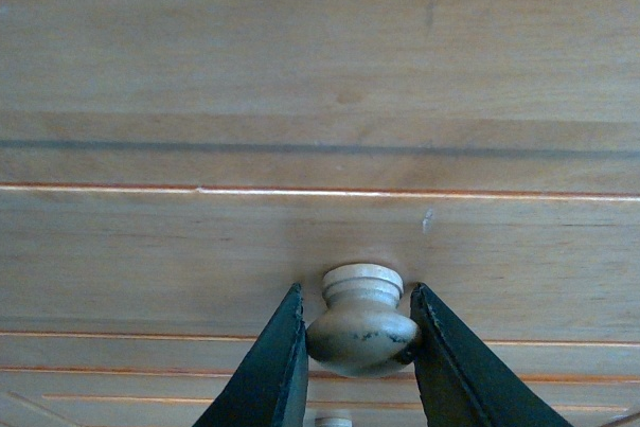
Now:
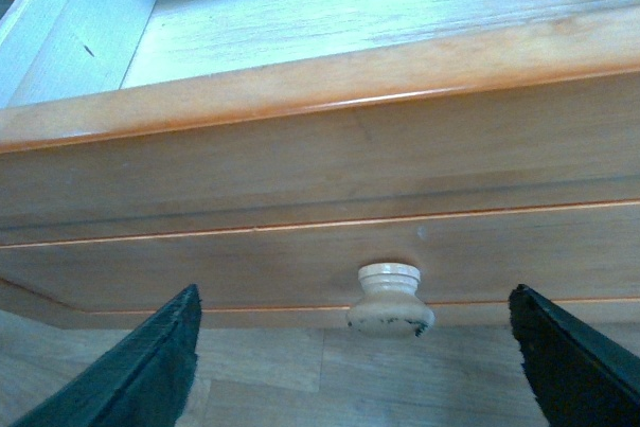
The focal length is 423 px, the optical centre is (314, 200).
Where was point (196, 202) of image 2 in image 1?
moved
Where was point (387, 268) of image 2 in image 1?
moved
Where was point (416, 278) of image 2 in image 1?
moved
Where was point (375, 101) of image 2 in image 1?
moved
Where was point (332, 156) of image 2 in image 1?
moved
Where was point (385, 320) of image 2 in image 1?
moved
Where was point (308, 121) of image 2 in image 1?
moved
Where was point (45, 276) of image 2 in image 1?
out of view
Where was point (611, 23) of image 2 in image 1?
out of view
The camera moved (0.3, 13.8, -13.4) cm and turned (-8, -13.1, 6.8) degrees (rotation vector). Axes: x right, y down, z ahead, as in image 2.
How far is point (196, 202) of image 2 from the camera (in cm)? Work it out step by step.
Same point in image 1: it moved, so can't triangulate
Depth by eye ≈ 10.3 cm
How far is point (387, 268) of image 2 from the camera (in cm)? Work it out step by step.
Same point in image 1: it moved, so can't triangulate
Depth by eye ≈ 12.2 cm
